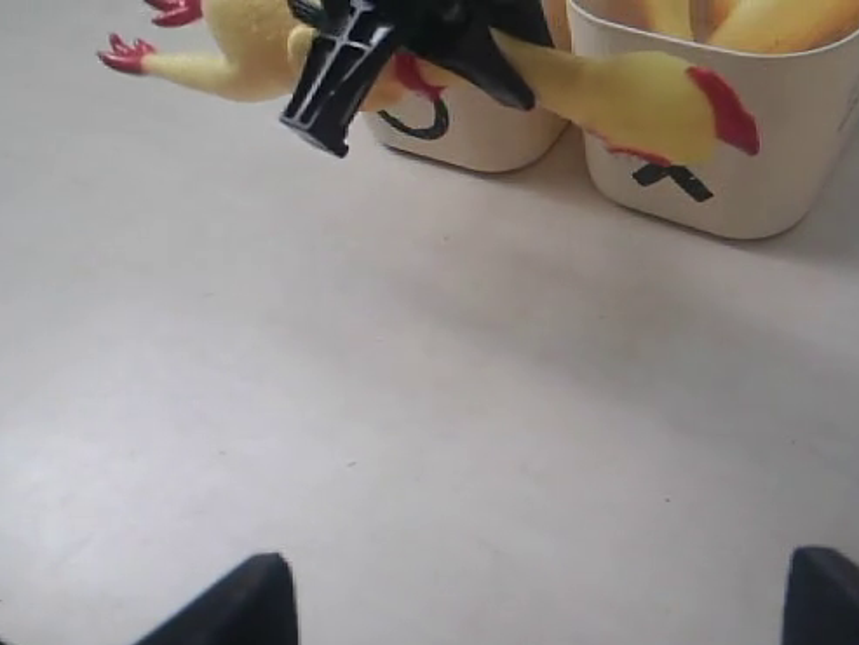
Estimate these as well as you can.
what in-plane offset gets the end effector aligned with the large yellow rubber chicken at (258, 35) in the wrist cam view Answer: 0.120m left; 0.082m up
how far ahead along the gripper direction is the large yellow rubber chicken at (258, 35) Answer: roughly 0.311m
